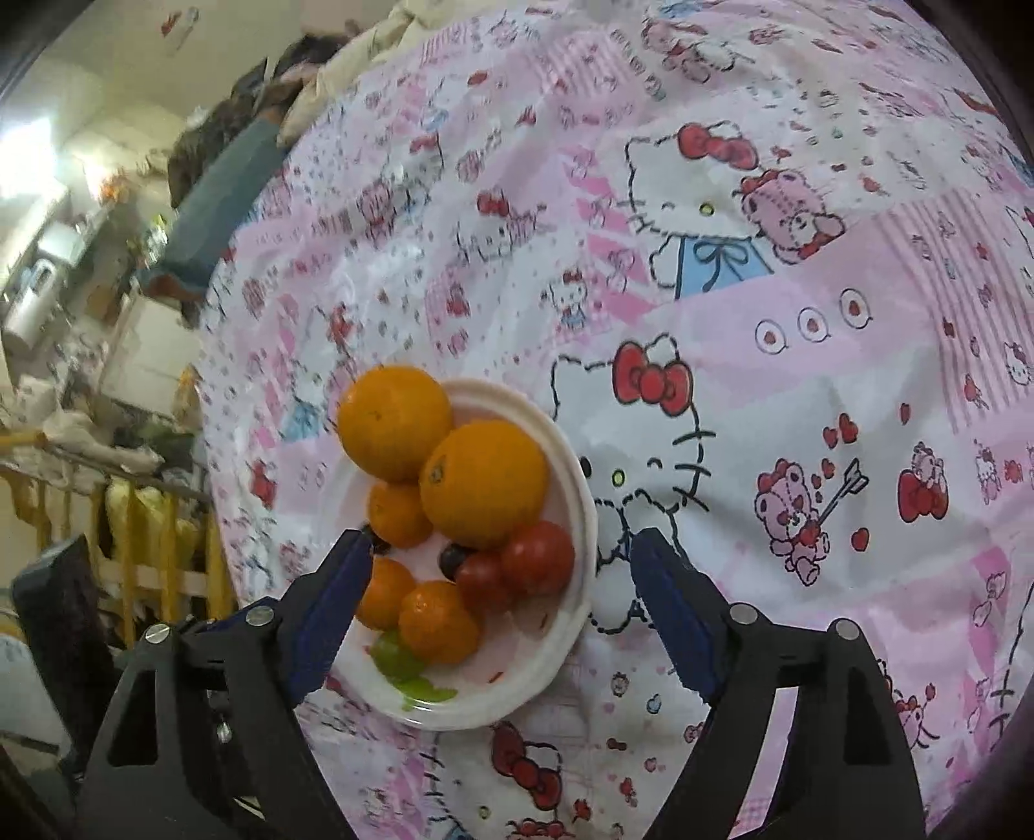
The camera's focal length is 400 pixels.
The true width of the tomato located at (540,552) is thirty-one millimetres.
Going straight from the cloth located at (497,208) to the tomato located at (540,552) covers two hundred twenty-one millimetres.
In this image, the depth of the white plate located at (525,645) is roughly one hundred seventy-one millimetres.
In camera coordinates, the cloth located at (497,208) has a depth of two hundred forty-five millimetres.
